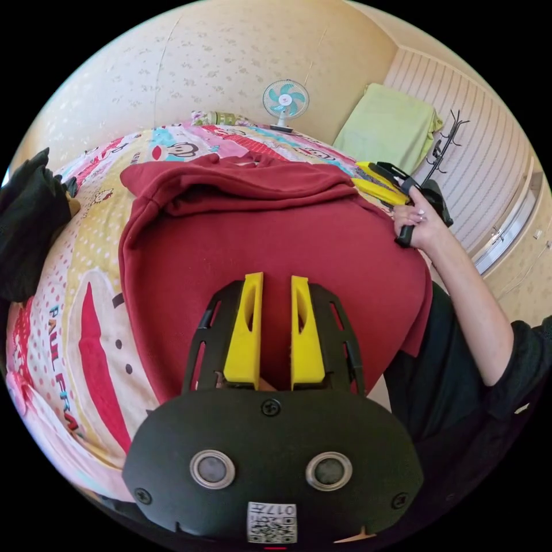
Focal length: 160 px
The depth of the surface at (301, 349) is 7.4 cm.
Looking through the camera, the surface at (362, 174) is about 73.0 cm away.
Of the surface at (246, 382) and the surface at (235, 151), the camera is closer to the surface at (246, 382).
